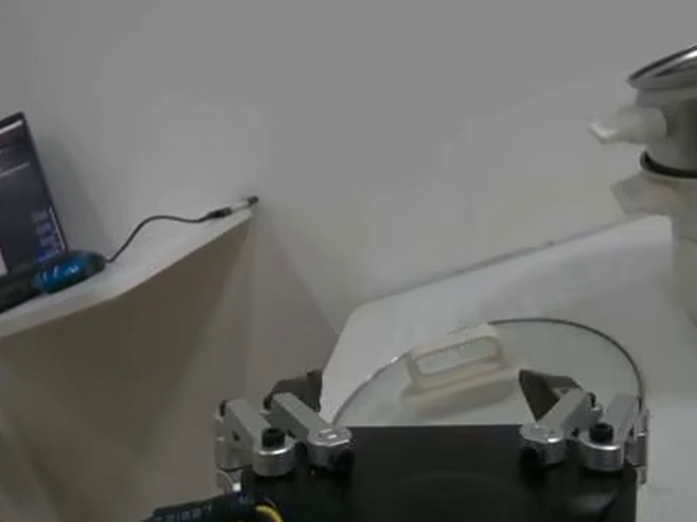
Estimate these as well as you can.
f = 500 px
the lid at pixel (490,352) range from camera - 416 mm
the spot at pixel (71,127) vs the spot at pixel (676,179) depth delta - 485 mm
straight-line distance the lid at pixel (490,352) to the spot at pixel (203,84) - 580 mm
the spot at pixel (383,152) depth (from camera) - 725 mm
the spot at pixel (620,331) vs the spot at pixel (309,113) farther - the spot at pixel (309,113)
